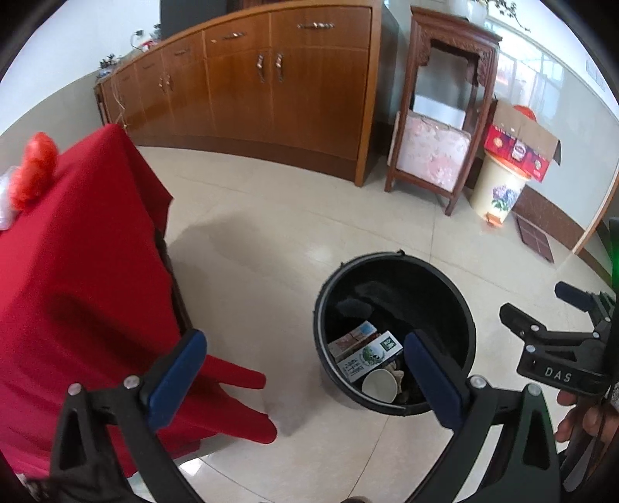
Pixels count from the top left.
**The point at column 241, row 133 to the point at column 168, row 108, how far? Answer in millimeters. Tell me briefly.**
616mm or so.

**Say the depth of the point at column 262, row 268. Answer in millimeters. Tell me briefly.**
Maybe 661mm.

**between the point at column 170, row 375 and the point at column 371, row 450 which is further from camera
Tell me briefly.**
Probably the point at column 371, row 450.

**Estimate the distance from the camera to the point at column 241, row 133. Answer in millimeters. Answer in a sentence.**
It's about 1011mm away.

**What's the z-distance of the point at column 214, row 292 from the camera? Answer in millimeters. Answer in a sentence.**
It's about 607mm away.

**Given the point at column 168, row 108 and the point at column 356, row 236, return the one farther from the camera. Answer in a sentence.**
My answer is the point at column 168, row 108.

